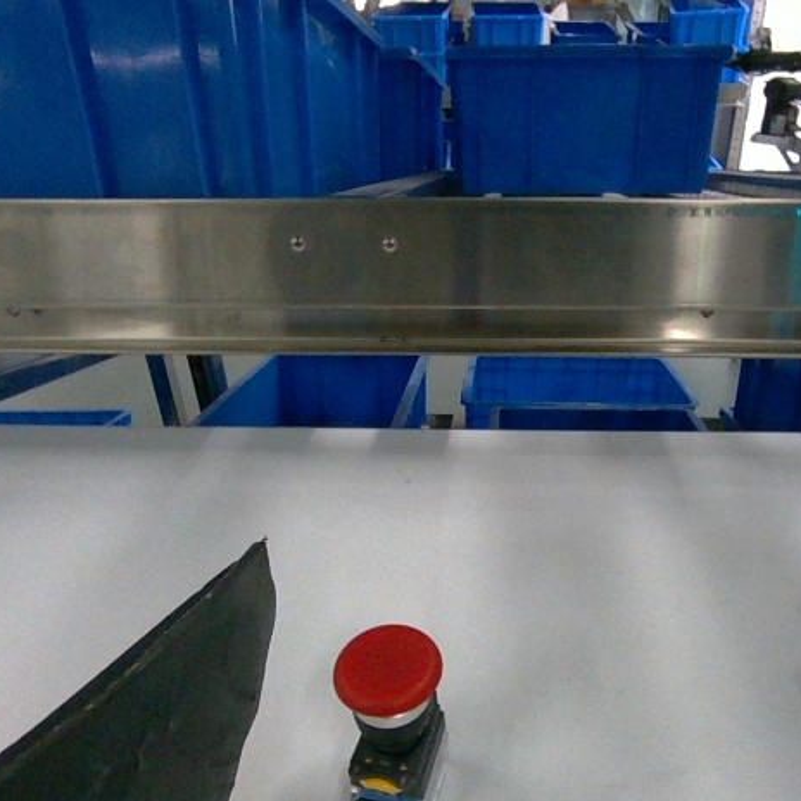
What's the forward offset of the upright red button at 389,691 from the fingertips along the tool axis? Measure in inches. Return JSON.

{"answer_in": 3.1}

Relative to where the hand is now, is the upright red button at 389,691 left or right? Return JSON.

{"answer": "left"}

